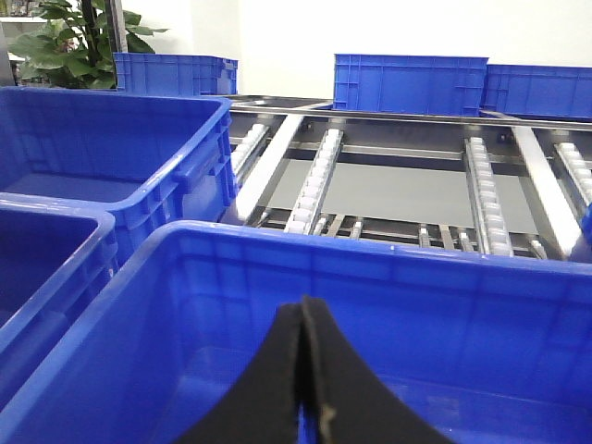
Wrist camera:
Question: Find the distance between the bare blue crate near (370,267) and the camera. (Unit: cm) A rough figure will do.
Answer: Estimated at 39 cm.

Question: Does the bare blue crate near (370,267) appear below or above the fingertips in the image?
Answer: In the image, the bare blue crate near (370,267) is above the fingertips.

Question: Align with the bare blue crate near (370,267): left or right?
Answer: My answer: right.

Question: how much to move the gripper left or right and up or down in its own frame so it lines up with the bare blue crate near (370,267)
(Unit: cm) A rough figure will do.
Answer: Go 6 cm to the right and 11 cm down.

